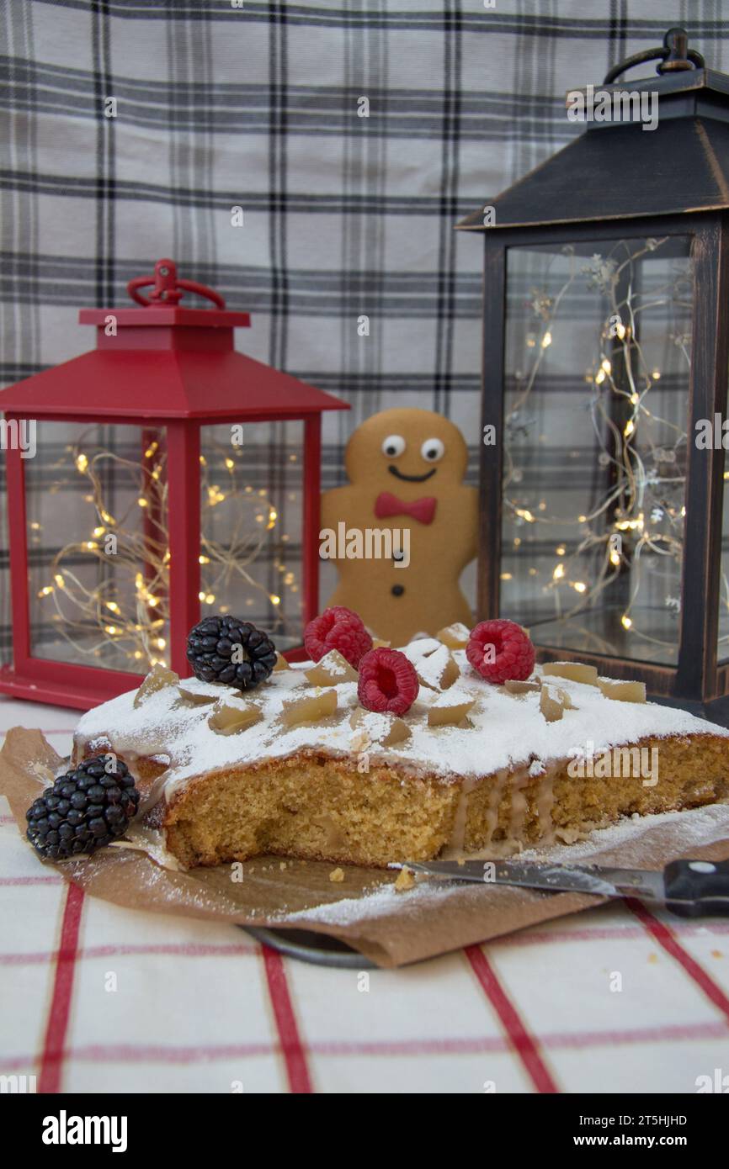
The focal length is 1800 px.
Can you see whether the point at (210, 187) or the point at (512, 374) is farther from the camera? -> the point at (210, 187)
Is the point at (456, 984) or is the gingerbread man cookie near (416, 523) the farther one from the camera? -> the gingerbread man cookie near (416, 523)
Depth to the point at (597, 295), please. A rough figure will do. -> about 64 centimetres
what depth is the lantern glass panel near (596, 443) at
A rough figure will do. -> about 66 centimetres
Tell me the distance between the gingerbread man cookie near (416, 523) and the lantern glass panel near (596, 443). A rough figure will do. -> about 9 centimetres
